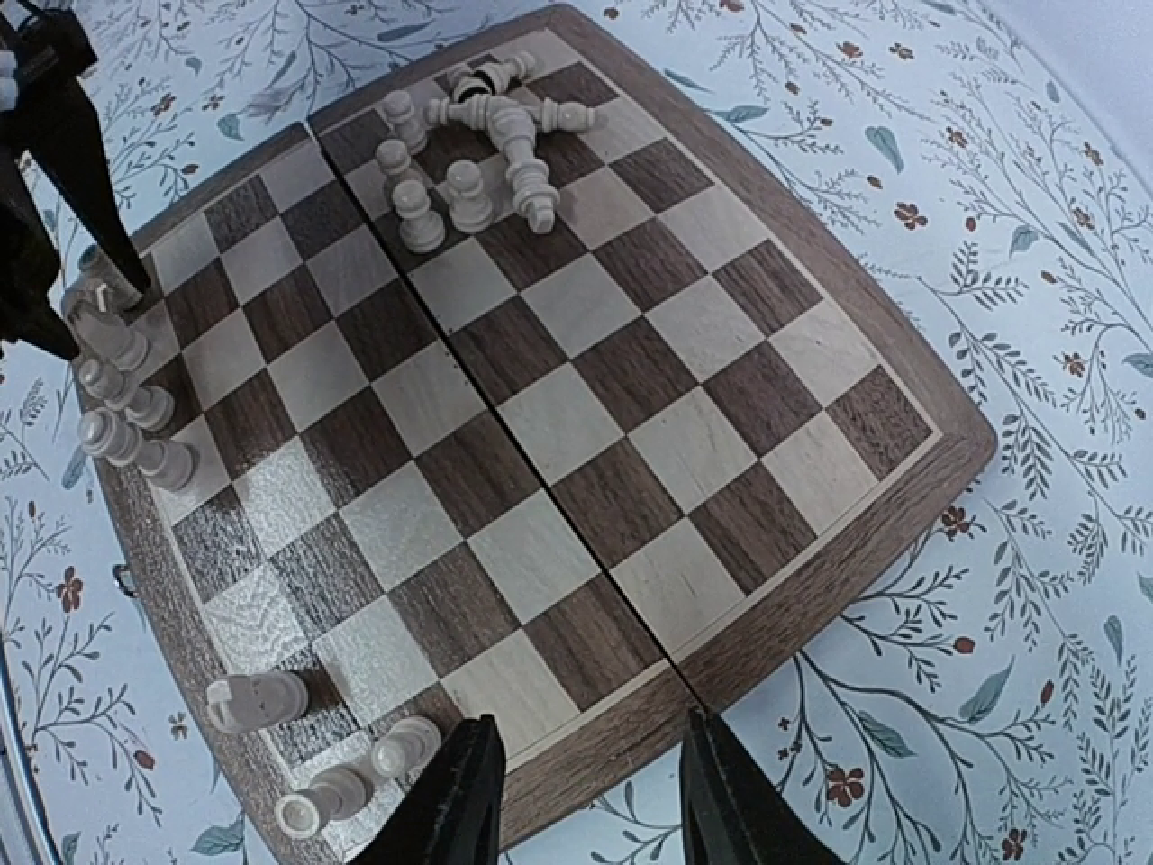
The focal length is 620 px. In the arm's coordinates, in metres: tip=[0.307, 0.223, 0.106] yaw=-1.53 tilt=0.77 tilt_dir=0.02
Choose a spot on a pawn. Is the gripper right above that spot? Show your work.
Pawn: pixel (471, 206)
Going straight down, the gripper lands at: (584, 696)
Gap right in the image ~ -0.035 m
Gap up in the image ~ 0.159 m
Image right, in the arm's axes = (cos(yaw), sin(yaw)) = (cos(-1.53), sin(-1.53)) = (0.041, -0.999)
Image up, in the arm's axes = (-sin(yaw), cos(yaw)) = (0.999, 0.041)
Move = gap right * image right + gap up * image up = -0.035 * (0.041, -0.999) + 0.159 * (0.999, 0.041) = (0.157, 0.041) m
Target = tip + move = (0.307, 0.223) + (0.157, 0.041) = (0.464, 0.264) m
Distance to move = sqrt(0.157**2 + 0.041**2) = 0.162 m
Lined up (within 0.02 m)? 0.162 >= 0.02, so no
